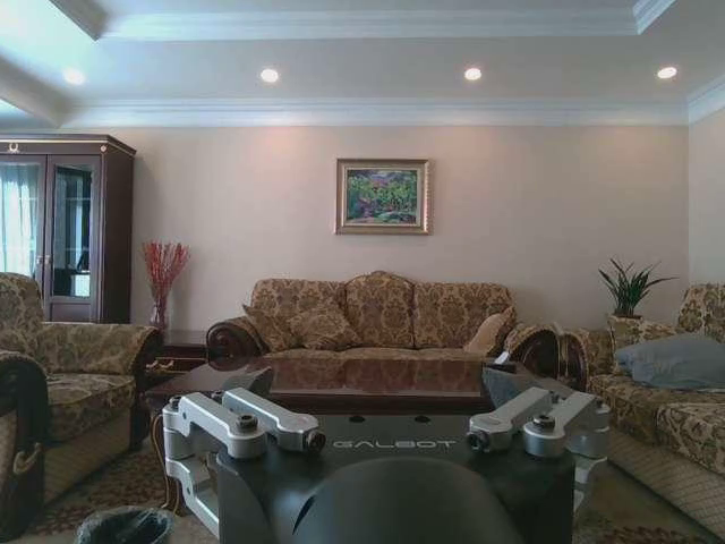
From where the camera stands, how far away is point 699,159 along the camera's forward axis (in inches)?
141.53

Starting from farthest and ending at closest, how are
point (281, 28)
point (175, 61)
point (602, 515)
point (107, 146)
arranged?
point (107, 146), point (175, 61), point (281, 28), point (602, 515)

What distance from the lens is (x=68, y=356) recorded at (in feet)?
7.673

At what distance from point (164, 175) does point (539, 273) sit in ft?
11.007

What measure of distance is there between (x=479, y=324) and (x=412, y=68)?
1979 mm

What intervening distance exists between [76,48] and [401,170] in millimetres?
2529

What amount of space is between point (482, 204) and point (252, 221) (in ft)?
6.499

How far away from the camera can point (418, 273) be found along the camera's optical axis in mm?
3784

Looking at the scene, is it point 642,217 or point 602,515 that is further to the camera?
point 642,217

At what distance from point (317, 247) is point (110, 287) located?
1.712 metres

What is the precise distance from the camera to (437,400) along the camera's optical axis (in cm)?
166.3

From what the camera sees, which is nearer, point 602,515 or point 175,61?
point 602,515

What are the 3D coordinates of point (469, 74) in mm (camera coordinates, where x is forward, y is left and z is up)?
(3317, -854, 1521)

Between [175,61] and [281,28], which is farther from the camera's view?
[175,61]

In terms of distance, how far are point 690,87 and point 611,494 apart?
3.310 meters

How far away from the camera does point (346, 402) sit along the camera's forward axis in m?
1.684

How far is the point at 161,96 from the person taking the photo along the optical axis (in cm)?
379.7

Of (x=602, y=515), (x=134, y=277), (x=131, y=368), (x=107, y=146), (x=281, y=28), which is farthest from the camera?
(x=134, y=277)

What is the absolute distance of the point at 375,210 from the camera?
3.803 metres

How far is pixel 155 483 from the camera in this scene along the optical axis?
203.1cm

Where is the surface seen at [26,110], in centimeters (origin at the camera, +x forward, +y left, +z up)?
(357.4, 268.0, 134.9)

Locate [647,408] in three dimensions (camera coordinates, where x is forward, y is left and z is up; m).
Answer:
(1.870, -1.242, -0.565)

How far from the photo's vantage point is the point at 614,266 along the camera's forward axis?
3718 millimetres
